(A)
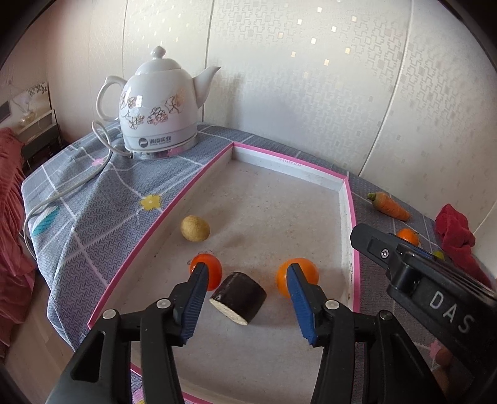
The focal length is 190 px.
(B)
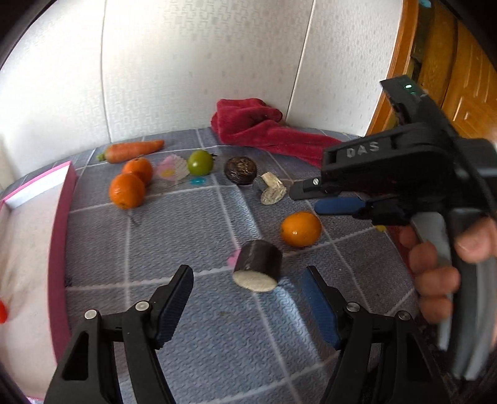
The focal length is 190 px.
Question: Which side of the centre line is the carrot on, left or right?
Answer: left

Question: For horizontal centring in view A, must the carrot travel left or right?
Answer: left

